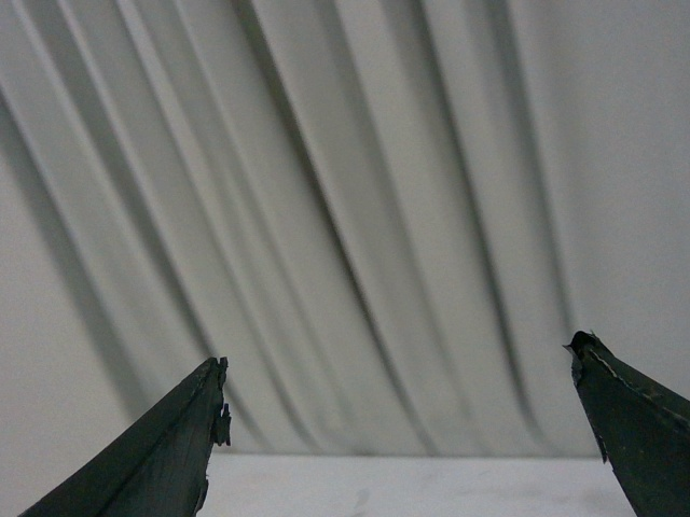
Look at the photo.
(1) I'd like the distance from the camera to pixel 219,150. [m] Leave out the unit.
Solution: 0.537
(2) Any idea how far pixel 246,157 is from pixel 454,60, in m? Leave out the unit.
Solution: 0.265
(3) So how far away from us is pixel 537,498 in this picture, in m? Leave out the unit.
Solution: 0.513
